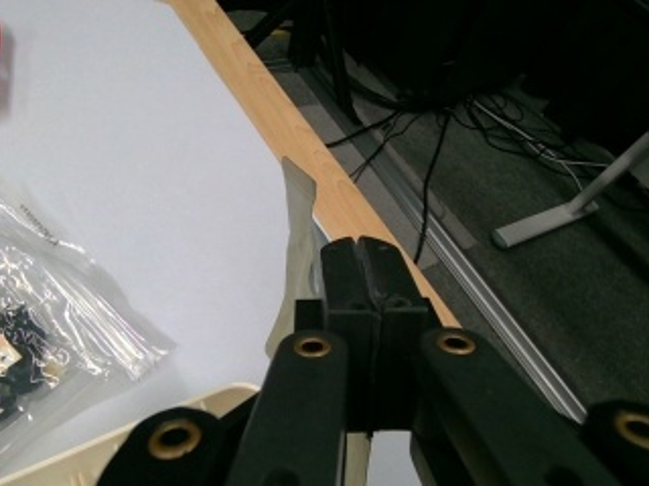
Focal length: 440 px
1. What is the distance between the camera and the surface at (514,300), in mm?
1333 mm
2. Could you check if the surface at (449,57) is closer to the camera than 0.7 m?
no
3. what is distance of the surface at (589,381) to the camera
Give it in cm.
123.9 cm
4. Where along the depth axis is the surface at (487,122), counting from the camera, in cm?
181.7 cm
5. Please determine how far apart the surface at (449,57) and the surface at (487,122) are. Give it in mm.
389 mm
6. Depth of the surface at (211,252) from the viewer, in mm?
375 mm
